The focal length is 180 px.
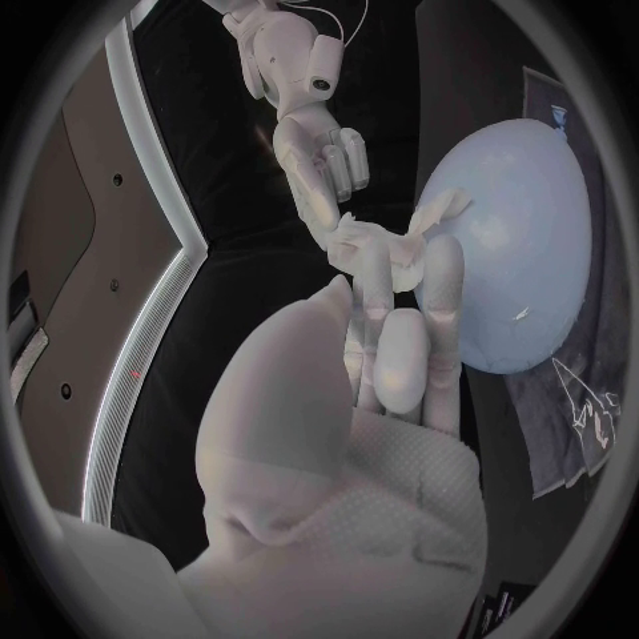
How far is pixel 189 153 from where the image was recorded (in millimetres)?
880

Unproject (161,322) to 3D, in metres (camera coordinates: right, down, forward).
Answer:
(-1.156, 0.012, 1.003)

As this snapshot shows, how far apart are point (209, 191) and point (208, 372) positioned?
1.058m

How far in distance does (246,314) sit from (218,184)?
32.59 inches

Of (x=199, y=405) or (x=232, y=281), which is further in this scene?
(x=232, y=281)

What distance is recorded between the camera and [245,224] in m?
1.215

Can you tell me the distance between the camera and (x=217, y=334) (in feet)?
2.969

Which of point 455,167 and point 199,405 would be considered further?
point 199,405

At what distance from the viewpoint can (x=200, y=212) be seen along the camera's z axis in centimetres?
120.3

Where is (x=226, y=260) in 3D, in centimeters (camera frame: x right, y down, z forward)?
(-73.1, -37.4, 125.5)

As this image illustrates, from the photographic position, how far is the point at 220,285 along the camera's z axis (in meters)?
1.116

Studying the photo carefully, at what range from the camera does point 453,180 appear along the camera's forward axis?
9.6 cm

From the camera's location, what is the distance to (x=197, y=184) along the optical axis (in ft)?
3.407

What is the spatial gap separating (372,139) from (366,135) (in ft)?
0.103

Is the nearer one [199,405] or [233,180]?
[199,405]

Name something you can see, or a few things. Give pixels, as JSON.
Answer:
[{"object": "mask", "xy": [405, 252]}, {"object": "balloon", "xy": [511, 254]}]

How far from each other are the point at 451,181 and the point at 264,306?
0.921m

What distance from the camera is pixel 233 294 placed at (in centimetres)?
103.7
